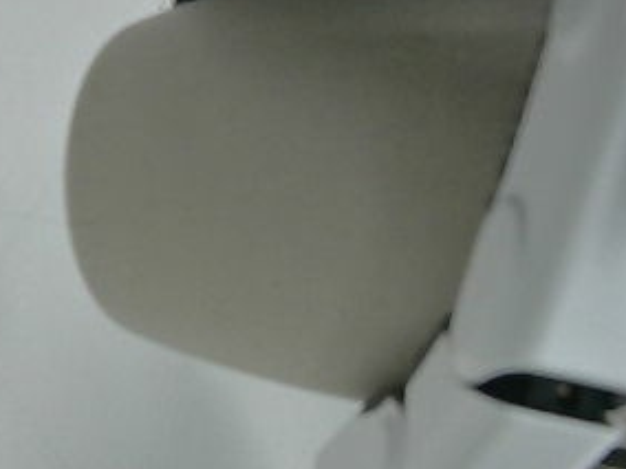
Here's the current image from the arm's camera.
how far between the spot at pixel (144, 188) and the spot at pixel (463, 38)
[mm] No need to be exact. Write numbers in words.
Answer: Forty-eight millimetres.
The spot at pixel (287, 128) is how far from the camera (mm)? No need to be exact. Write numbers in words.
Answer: One hundred twenty millimetres.
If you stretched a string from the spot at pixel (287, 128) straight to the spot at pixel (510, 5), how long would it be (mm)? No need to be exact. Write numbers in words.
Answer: Thirty millimetres.
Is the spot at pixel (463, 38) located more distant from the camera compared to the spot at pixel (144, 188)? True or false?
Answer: False.
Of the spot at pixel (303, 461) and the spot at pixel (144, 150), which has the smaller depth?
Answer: The spot at pixel (144, 150).
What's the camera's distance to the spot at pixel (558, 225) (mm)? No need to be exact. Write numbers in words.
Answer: Seventy-nine millimetres.
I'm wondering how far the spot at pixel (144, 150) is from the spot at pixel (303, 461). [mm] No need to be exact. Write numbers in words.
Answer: Five hundred seventy-three millimetres.
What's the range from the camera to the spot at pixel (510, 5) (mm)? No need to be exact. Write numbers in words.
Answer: One hundred six millimetres.
